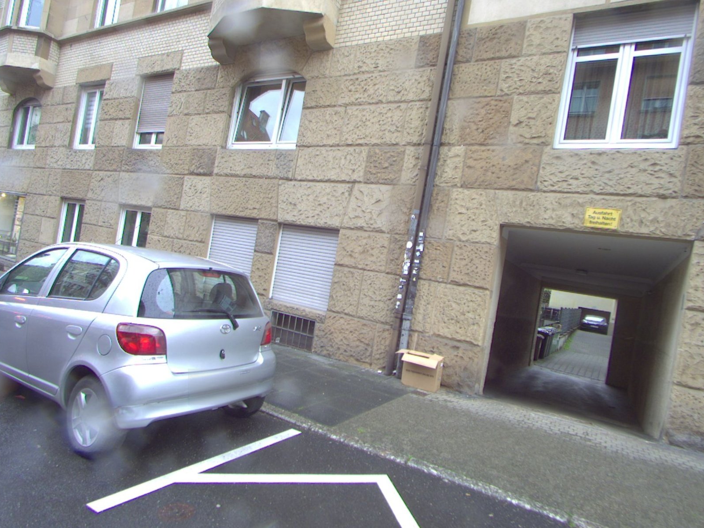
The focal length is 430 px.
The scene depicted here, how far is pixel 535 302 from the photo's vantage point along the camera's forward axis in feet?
44.7

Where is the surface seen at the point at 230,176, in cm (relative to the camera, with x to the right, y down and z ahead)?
(-250, -172, 899)

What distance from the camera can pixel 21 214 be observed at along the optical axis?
1494cm

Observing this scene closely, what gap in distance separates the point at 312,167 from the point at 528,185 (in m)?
3.77

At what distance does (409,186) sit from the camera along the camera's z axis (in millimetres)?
6850

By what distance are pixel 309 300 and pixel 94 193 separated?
752cm

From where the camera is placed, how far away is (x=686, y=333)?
492cm

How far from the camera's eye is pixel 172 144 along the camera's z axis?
1010 cm

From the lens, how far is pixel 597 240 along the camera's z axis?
612cm

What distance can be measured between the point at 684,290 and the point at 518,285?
5.68 m

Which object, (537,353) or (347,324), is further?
(537,353)

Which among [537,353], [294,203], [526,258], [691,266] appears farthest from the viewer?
[537,353]

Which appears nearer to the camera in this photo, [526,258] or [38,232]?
[526,258]

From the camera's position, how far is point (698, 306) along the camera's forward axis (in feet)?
16.0

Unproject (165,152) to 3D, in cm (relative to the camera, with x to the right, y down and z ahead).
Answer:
(-432, -249, 1018)

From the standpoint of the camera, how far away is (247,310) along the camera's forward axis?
4.07 meters

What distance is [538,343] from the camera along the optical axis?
15.7 metres

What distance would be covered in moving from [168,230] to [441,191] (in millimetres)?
6394

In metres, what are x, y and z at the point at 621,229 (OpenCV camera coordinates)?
(3.33, -0.41, 5.36)

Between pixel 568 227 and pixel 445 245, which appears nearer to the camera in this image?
pixel 568 227

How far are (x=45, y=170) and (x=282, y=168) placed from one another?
9.19 meters

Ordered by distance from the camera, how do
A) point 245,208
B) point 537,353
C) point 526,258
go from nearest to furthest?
1. point 245,208
2. point 526,258
3. point 537,353

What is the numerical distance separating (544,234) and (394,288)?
2.37m
